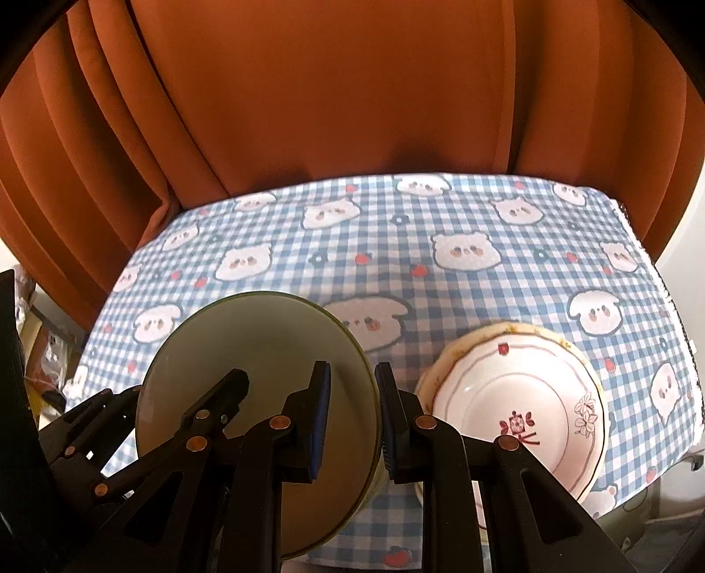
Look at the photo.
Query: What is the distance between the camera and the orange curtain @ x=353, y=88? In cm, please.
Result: 34.7
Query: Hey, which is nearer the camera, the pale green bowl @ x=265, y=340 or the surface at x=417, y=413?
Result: surface at x=417, y=413
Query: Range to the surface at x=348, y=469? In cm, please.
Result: 9.9
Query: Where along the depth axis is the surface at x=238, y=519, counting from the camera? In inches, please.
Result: 1.6
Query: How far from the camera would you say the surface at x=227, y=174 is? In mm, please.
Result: 492
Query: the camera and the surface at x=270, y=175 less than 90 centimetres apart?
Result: yep
